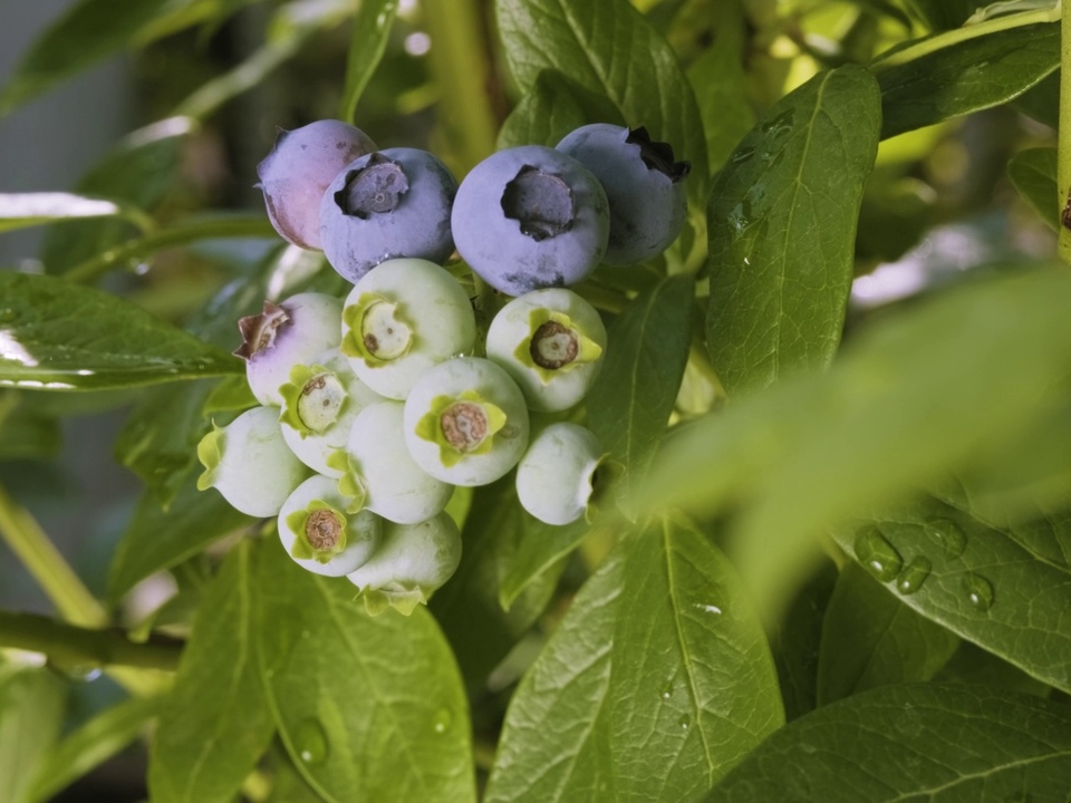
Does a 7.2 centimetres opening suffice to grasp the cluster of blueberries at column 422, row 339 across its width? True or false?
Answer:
True
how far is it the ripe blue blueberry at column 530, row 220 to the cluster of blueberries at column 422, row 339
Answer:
1.5 centimetres
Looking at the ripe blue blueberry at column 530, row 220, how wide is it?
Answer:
1.5 centimetres
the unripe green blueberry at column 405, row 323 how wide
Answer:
1.3 centimetres
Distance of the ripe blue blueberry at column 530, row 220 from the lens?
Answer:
16.3 centimetres
